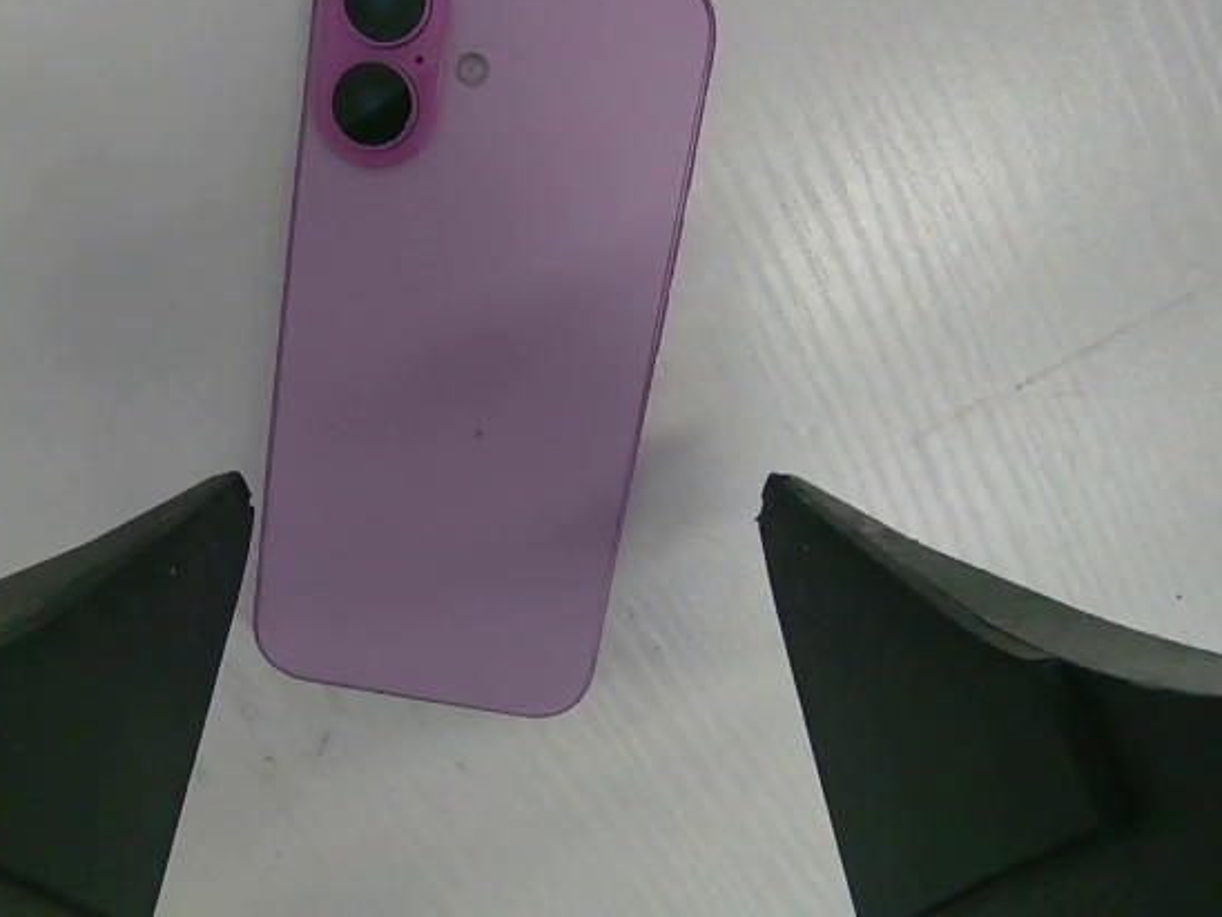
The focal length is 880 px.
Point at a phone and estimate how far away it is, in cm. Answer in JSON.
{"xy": [505, 92], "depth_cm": 15.3}
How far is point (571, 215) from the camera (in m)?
0.157
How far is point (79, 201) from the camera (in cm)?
16.8
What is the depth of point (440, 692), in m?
0.179
